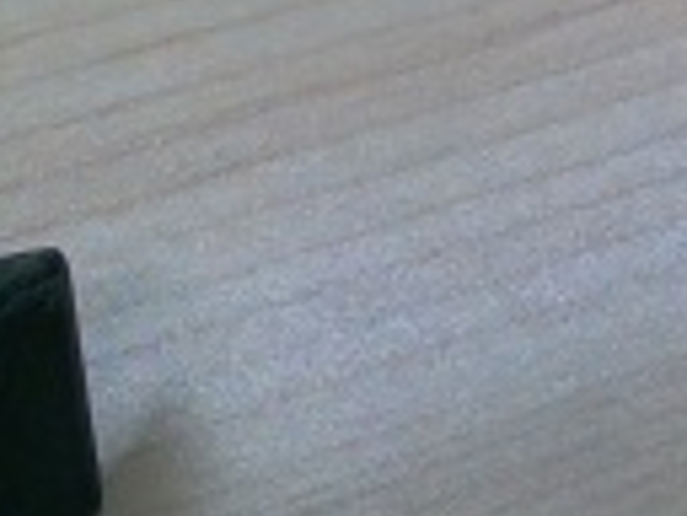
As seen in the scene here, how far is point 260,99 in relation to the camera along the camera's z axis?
0.388 ft

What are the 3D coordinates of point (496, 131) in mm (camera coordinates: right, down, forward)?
(15, -12, 113)

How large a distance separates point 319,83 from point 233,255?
0.020 m

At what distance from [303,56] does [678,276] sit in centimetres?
4.4

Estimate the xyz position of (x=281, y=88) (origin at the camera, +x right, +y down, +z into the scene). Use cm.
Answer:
(-0.6, -1.7, 11.8)

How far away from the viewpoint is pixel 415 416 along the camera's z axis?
10.2 centimetres

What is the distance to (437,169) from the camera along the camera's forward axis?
0.112m

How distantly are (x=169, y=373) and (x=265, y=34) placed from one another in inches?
1.43

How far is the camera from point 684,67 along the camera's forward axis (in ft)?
0.371

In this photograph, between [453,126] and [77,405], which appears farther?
[453,126]

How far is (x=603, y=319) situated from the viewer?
0.339 feet

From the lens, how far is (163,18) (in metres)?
0.124

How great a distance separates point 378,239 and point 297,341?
1.2 cm

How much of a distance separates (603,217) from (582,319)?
0.034ft

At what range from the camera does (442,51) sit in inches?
4.63

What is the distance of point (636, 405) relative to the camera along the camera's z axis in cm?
10.0

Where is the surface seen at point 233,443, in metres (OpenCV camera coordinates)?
(-0.009, 0.016, 0.104)

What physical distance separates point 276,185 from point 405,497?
0.107ft

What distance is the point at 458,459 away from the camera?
0.329 feet

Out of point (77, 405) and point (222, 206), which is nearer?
point (77, 405)
